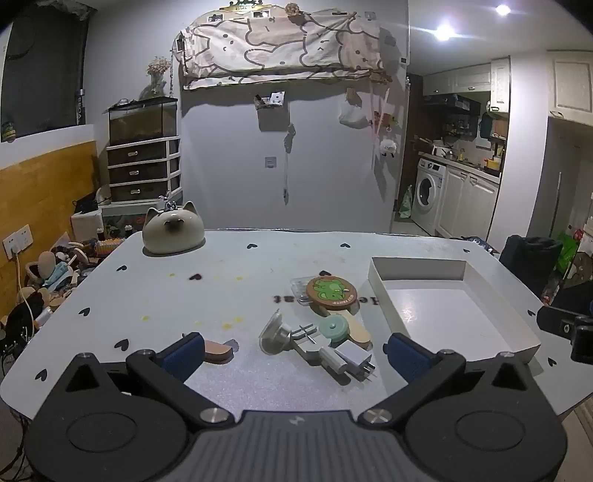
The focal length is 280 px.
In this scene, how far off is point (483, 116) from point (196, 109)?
2858mm

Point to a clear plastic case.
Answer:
(298,287)

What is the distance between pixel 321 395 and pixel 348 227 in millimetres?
1198

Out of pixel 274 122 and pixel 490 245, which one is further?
pixel 490 245

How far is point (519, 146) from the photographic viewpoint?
1336 millimetres

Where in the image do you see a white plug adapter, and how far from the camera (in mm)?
[352, 357], 369 mm

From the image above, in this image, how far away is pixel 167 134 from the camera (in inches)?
41.06

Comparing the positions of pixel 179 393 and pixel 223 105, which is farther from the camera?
pixel 223 105

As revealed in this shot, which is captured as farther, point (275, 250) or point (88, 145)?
point (88, 145)

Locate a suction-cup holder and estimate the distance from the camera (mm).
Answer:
[276,332], 409 mm

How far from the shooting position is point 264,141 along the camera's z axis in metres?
1.219

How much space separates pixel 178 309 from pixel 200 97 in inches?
43.81

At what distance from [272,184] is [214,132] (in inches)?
15.63

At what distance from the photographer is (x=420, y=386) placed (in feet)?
0.230

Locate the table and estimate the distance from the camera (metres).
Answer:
[185, 296], 0.514 metres

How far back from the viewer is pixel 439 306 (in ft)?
1.679

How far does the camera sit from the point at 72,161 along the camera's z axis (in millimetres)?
963

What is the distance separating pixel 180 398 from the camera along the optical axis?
65 millimetres

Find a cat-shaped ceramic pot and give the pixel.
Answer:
(173,231)

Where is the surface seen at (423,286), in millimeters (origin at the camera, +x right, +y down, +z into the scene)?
(285, 37, 576)

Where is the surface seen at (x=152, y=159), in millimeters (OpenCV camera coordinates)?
(-626, -485, 1026)

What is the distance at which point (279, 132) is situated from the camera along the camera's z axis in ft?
3.941

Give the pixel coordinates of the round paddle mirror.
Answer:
(331,292)
